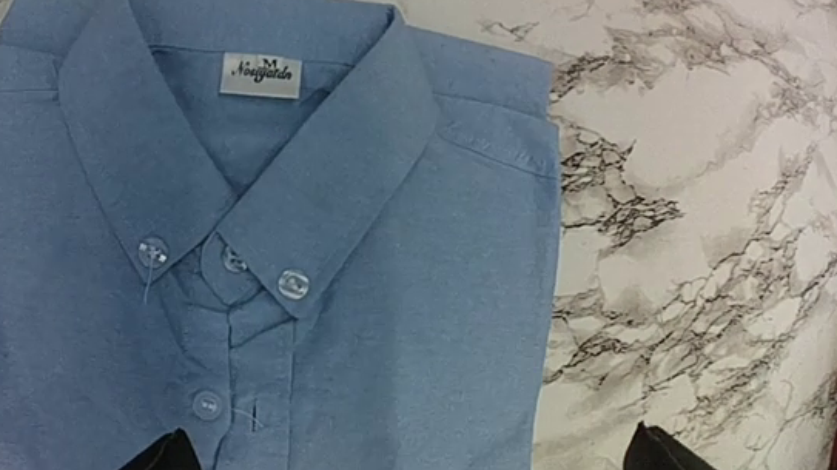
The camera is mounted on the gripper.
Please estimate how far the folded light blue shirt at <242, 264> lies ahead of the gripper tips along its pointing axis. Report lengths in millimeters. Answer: 105 millimeters
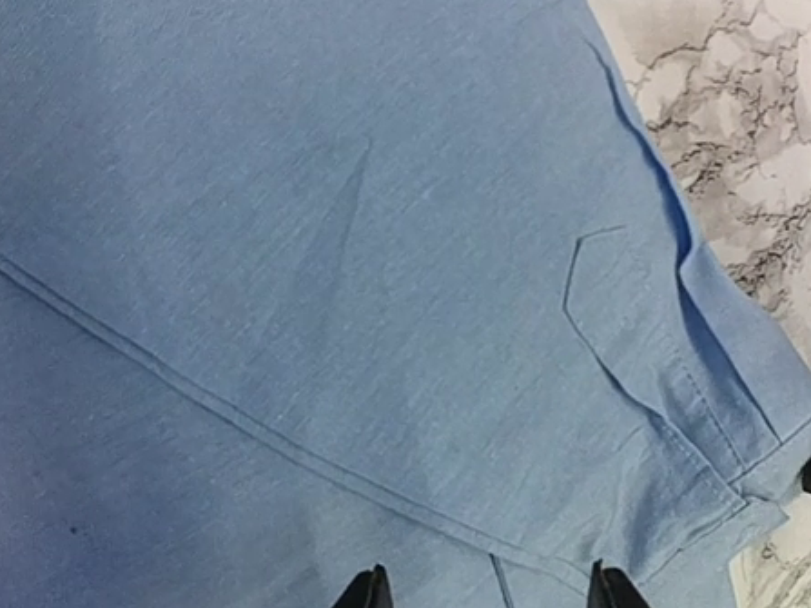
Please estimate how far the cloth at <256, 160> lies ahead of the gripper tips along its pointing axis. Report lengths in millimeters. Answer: 59 millimeters
